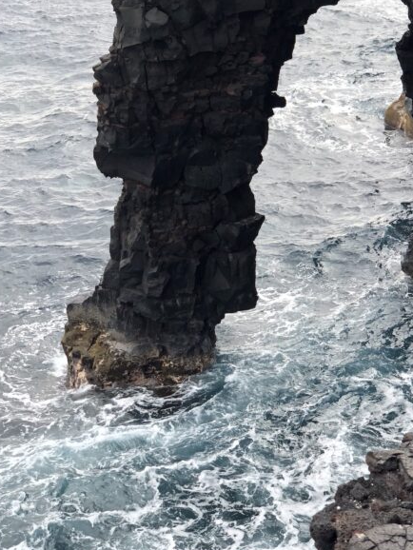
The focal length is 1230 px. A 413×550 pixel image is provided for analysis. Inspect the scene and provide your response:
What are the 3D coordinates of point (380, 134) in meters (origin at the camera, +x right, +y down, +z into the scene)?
(9.46, -7.64, 66.56)

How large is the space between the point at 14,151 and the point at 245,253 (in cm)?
2294

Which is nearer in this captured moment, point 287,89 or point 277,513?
point 277,513

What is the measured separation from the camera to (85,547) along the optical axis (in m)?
37.0

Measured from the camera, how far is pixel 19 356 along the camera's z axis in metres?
47.8

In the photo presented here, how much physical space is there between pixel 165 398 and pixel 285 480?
7382 mm

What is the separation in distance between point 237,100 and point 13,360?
521 inches

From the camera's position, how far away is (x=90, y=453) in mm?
41590

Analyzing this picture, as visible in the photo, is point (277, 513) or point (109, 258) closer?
point (277, 513)

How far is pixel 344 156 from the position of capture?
6421 centimetres

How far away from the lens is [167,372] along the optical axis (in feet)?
151

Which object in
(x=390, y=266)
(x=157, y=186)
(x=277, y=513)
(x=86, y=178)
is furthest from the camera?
(x=86, y=178)

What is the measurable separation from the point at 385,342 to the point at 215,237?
757 centimetres

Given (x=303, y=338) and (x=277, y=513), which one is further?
(x=303, y=338)

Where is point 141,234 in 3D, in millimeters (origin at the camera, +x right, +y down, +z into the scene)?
(-2394, -1489, 45353)

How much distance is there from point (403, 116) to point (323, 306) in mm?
19521

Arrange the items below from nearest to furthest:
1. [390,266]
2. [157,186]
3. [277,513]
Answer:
[277,513] < [157,186] < [390,266]

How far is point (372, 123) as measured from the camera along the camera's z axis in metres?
68.0

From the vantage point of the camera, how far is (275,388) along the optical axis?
4442cm

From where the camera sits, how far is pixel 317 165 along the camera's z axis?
63671 mm

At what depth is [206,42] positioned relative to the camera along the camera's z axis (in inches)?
1645

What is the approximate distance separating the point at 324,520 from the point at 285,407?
60.5ft

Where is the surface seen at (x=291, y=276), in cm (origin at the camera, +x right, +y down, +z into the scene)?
(365, 6, 5280)
